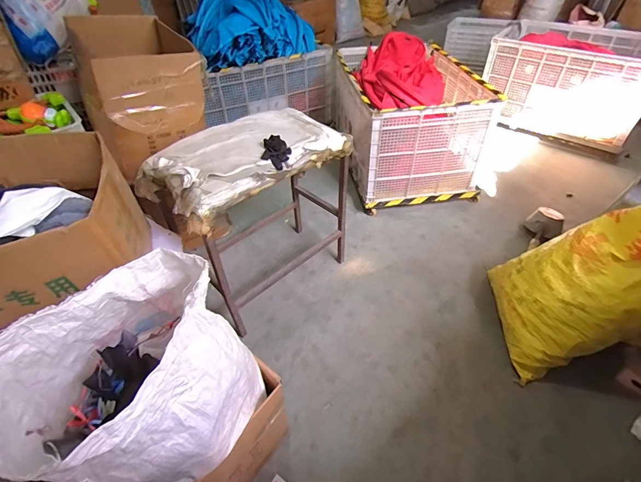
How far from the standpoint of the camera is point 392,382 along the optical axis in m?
1.31

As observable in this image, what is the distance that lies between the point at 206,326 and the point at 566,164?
105.87 inches

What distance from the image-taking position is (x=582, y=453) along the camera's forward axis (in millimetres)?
1108

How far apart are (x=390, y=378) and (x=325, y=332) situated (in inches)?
12.65

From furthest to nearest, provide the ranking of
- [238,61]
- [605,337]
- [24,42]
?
[238,61]
[24,42]
[605,337]

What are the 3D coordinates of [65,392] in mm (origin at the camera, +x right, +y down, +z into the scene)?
(-505, 301, 680)

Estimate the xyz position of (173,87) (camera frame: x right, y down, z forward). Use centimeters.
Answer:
(-53.2, -55.2, 123.8)

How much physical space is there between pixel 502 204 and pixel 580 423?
4.143ft

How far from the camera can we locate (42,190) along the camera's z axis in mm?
737

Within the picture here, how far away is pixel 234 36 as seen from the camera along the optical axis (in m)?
2.07

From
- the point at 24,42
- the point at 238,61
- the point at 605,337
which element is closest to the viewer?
the point at 605,337

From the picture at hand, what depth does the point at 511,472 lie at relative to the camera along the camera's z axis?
1.07 m

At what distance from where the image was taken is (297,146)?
113.6 centimetres

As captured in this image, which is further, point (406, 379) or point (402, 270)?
point (402, 270)

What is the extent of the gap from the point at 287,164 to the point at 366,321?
0.79 m

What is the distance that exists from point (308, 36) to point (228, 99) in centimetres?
77.0

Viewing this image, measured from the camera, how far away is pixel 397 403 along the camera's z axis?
1.25 metres

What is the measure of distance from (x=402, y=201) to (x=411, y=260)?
41.7cm

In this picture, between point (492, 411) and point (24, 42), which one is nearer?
point (492, 411)

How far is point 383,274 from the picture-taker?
1685 millimetres

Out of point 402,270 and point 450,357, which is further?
point 402,270

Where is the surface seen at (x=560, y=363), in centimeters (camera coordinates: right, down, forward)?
(87.9, 44.7, 125.3)

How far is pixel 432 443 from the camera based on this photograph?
3.768ft
